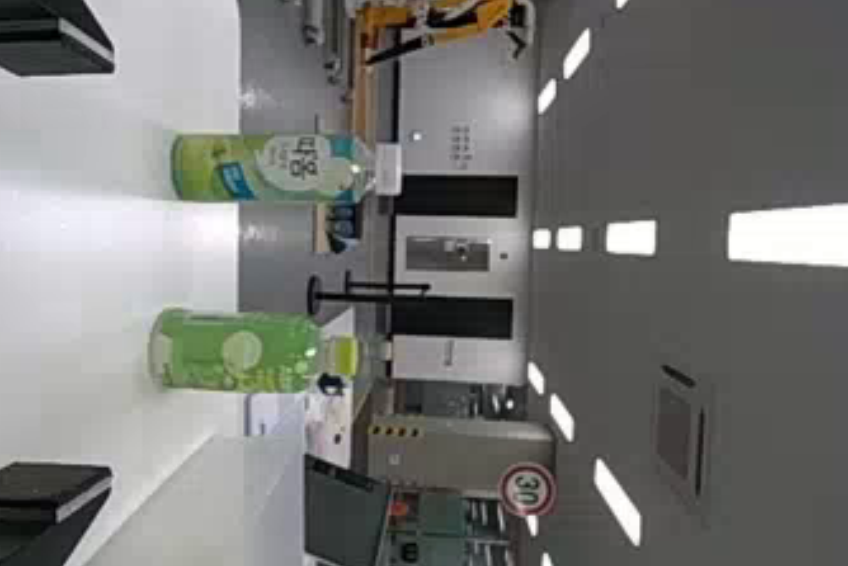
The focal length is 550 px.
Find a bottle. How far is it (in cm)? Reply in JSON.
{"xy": [227, 354], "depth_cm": 40.6}
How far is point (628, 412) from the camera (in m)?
4.804
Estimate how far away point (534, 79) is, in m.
9.266
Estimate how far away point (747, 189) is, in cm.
310.7
